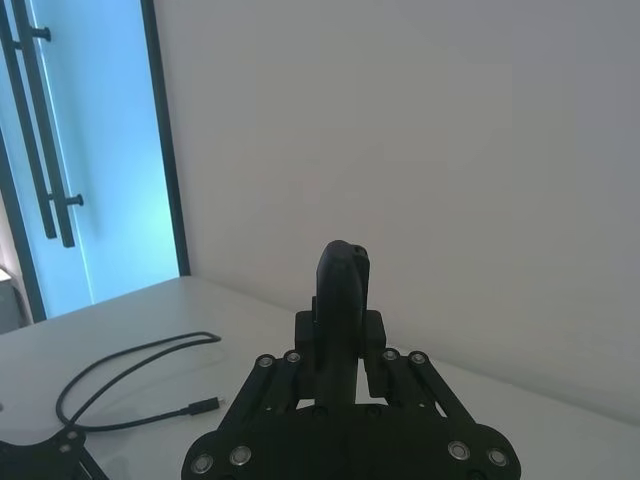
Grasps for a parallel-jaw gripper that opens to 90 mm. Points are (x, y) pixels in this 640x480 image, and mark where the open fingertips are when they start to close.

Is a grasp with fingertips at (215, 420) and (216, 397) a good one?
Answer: Yes

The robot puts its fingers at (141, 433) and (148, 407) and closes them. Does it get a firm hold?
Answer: No

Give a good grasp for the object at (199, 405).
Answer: [[191, 401], [191, 427]]

